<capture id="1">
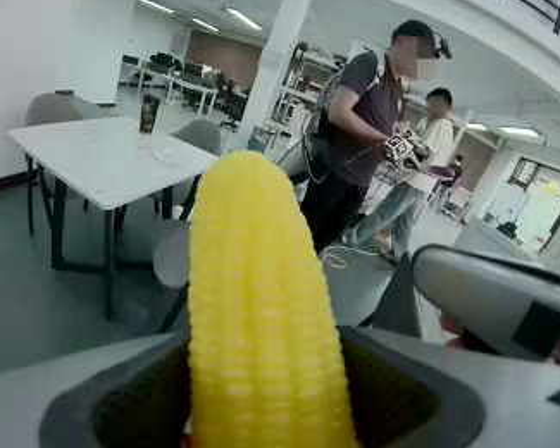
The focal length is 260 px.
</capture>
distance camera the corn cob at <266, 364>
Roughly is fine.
approximately 0.1m
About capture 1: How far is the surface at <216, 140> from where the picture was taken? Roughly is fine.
approximately 1.5m
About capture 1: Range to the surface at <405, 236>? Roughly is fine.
approximately 2.6m
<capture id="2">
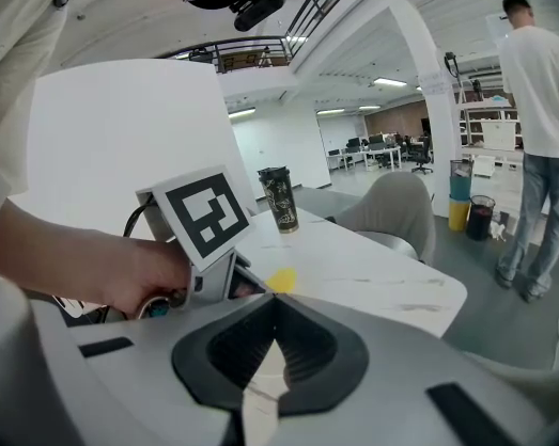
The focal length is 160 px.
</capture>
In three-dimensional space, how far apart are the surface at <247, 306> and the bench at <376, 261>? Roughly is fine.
approximately 0.3m
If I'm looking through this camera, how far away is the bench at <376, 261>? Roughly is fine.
approximately 0.3m
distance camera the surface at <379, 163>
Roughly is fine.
approximately 4.3m
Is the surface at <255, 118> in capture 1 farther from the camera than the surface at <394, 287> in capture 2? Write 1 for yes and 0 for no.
1
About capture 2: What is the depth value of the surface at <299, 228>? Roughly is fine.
approximately 0.5m
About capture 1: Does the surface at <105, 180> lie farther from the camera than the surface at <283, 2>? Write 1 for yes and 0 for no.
0
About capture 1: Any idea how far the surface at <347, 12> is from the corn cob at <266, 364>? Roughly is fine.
approximately 4.4m
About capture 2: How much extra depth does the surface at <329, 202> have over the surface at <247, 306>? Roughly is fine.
approximately 2.9m
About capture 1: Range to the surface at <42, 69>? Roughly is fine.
approximately 1.1m
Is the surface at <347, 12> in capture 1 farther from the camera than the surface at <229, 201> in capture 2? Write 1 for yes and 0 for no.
1
